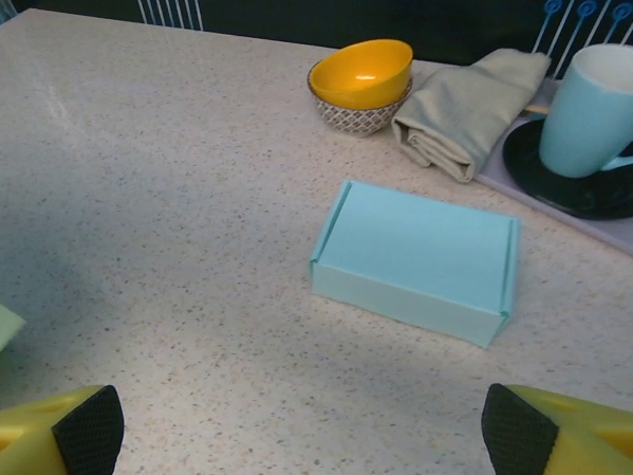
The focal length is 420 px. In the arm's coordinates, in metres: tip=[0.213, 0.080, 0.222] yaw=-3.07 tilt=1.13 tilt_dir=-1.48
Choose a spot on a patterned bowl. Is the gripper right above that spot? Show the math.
Patterned bowl: at (356, 123)
Where the gripper would land: below the picture
Error right in the picture ≈ 0.055 m
Error up in the picture ≈ 0.355 m
Picture right, in the arm's axes = (cos(yaw), sin(yaw)) = (cos(-3.07), sin(-3.07)) = (-0.997, -0.072)
Picture up, in the arm's axes = (-sin(yaw), cos(yaw)) = (0.072, -0.997)
Move = error right × picture right + error up × picture up = 0.055 × (-0.997, -0.072) + 0.355 × (0.072, -0.997) = (-0.029, -0.358) m
Target = tip + move = (0.213, 0.080) + (-0.029, -0.358) = (0.184, -0.278) m
Distance to move = √((-0.029)² + (-0.358)²) = 0.359 m
Lined up (within 0.02 m)? 0.359 ≥ 0.02, so no
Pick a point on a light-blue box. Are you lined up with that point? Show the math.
Light-blue box: at (429, 263)
Where the gripper would land: below the picture
Error right in the picture ≈ 0.095 m
Error up in the picture ≈ 0.166 m
Picture right, in the arm's axes = (cos(yaw), sin(yaw)) = (cos(-3.07), sin(-3.07)) = (-0.997, -0.072)
Picture up, in the arm's axes = (-sin(yaw), cos(yaw)) = (0.072, -0.997)
Move = error right × picture right + error up × picture up = 0.095 × (-0.997, -0.072) + 0.166 × (0.072, -0.997) = (-0.083, -0.172) m
Target = tip + move = (0.213, 0.080) + (-0.083, -0.172) = (0.130, -0.092) m
Distance to move = √((-0.083)² + (-0.172)²) = 0.191 m
Lined up (within 0.02 m)? 0.191 ≥ 0.02, so no
